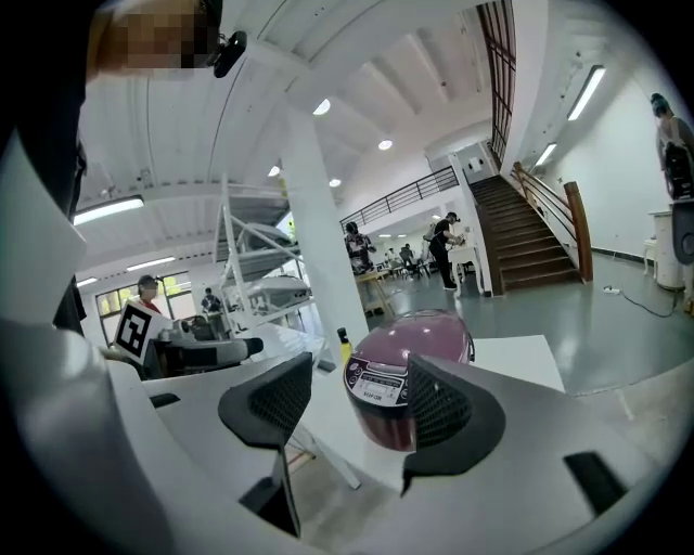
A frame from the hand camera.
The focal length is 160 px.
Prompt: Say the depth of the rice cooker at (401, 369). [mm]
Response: 259mm

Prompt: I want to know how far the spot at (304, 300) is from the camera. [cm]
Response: 123.3cm

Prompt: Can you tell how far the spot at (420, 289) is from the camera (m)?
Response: 3.680m

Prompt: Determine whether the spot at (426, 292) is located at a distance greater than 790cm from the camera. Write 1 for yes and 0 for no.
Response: 0

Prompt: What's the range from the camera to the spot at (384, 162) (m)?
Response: 6.335m

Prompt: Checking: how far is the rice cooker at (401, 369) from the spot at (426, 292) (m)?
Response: 3.395m

